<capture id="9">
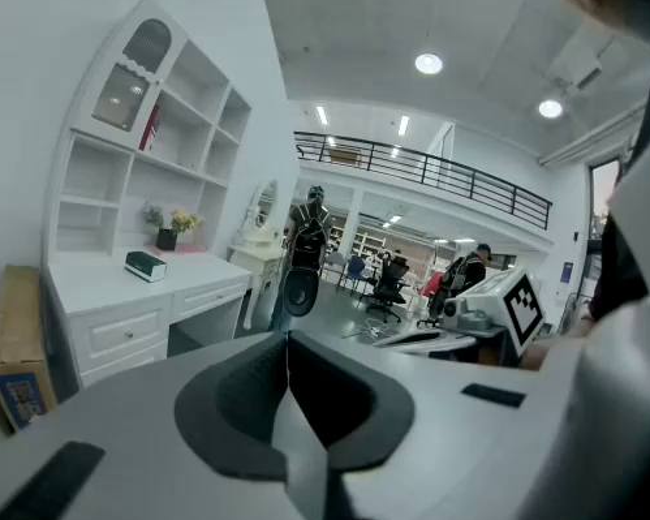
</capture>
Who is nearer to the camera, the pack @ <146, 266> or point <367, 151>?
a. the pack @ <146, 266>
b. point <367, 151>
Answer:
a. the pack @ <146, 266>
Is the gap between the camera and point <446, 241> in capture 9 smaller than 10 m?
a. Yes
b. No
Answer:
a. Yes
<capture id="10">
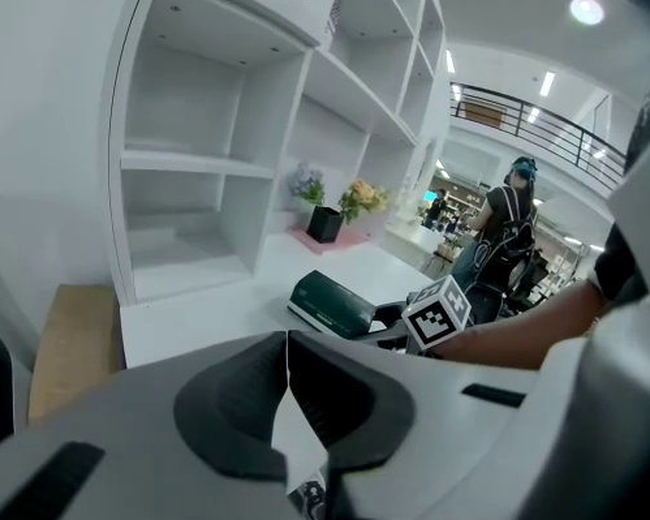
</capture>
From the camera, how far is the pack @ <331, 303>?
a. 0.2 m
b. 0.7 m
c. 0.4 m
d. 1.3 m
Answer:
c. 0.4 m
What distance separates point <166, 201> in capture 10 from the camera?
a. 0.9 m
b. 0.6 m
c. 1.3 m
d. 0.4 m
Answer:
d. 0.4 m
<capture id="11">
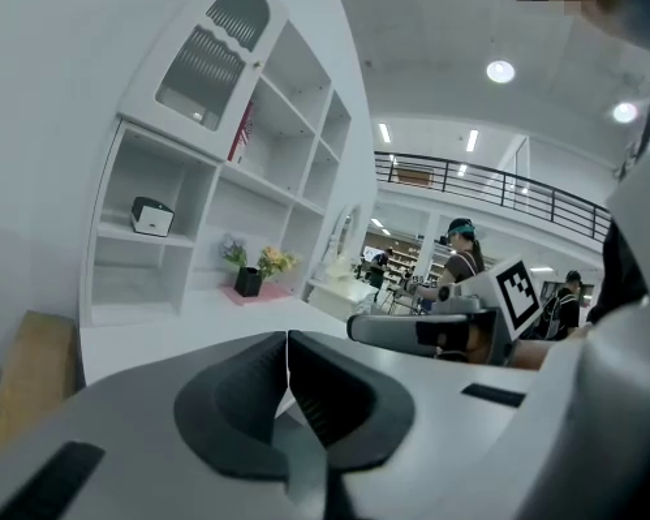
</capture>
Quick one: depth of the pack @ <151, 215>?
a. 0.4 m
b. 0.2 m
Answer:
a. 0.4 m
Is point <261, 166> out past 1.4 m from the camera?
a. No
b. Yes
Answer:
a. No
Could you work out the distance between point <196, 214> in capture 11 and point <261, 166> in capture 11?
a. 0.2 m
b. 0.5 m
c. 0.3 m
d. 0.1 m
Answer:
b. 0.5 m
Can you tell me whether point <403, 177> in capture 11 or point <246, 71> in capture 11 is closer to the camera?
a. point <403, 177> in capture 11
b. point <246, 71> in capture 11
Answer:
b. point <246, 71> in capture 11
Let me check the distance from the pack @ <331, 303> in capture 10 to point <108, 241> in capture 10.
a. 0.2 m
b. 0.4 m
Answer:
b. 0.4 m
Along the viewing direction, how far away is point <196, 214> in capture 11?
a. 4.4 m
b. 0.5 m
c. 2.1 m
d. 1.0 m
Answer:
b. 0.5 m
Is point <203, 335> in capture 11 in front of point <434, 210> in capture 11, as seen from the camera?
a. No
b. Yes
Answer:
b. Yes
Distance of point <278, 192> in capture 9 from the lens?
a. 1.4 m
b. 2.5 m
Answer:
b. 2.5 m
